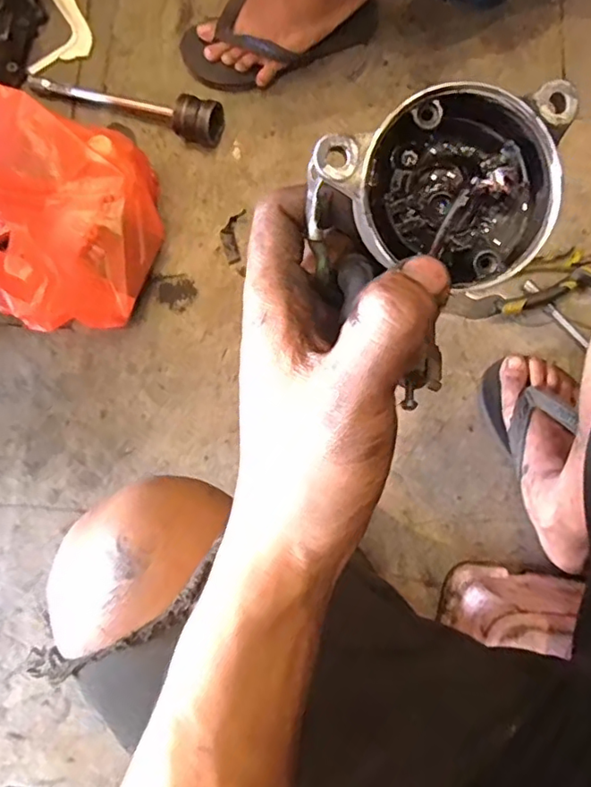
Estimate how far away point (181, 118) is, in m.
0.735
